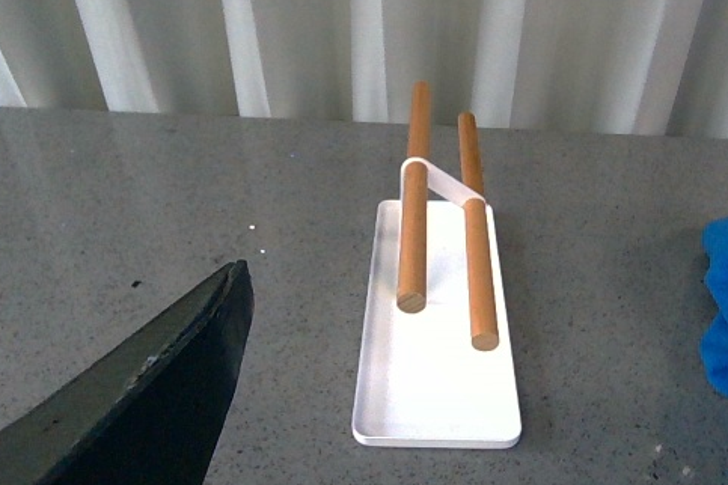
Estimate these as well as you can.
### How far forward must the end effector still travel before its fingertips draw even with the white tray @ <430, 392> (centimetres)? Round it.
approximately 19 centimetres

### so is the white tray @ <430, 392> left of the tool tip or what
yes

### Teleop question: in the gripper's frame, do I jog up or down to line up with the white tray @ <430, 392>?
down

